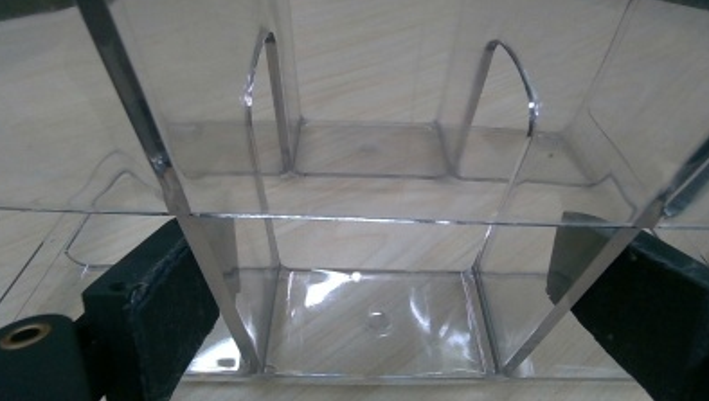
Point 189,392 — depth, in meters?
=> 0.118 meters.
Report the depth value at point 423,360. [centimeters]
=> Around 13.5 centimeters.
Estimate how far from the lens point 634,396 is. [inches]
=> Around 4.9 inches.
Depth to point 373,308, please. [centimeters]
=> Estimated at 14.8 centimeters.
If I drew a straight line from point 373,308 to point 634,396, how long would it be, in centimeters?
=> 9.0 centimeters or so.
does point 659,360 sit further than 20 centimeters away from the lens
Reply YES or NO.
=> NO
